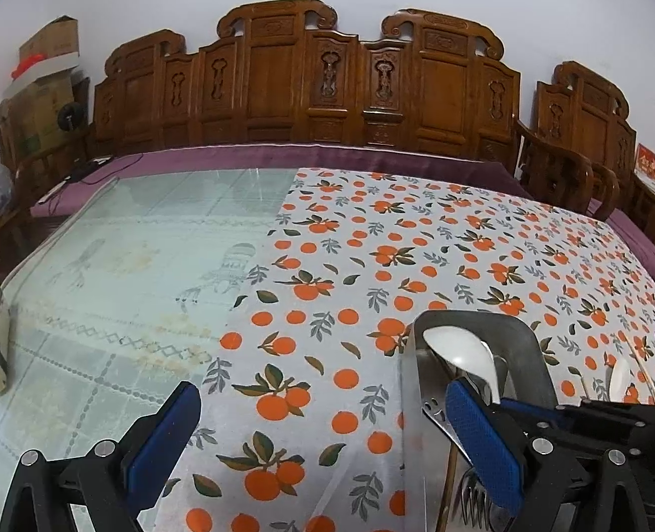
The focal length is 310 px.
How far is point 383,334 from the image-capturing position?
298mm

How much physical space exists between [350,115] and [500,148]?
65.4cm

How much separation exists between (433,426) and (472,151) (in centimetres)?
122.8

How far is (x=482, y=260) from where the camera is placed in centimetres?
40.6

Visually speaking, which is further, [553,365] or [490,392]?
[553,365]

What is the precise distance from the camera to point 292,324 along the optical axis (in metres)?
0.306

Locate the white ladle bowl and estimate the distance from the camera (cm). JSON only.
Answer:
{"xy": [457, 350], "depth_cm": 19.3}

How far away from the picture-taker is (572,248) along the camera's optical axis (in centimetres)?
46.0

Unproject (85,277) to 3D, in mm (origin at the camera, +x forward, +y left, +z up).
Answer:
(365, 369, -7)

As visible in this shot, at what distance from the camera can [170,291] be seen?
1.134 ft

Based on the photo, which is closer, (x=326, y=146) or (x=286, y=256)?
(x=286, y=256)

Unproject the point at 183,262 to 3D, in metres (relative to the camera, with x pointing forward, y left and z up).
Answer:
(0.393, 0.198, 0.008)

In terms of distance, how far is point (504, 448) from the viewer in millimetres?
62

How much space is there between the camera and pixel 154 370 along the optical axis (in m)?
0.257

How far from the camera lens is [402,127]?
1.147 m

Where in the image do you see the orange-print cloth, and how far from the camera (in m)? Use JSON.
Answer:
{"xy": [365, 266], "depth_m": 0.383}

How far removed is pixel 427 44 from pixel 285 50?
1.921 feet

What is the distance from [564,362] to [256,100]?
4.412 feet

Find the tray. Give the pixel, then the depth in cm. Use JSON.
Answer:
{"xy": [537, 350], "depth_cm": 21.9}

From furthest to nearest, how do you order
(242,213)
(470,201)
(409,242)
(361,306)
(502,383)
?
1. (470,201)
2. (242,213)
3. (409,242)
4. (361,306)
5. (502,383)
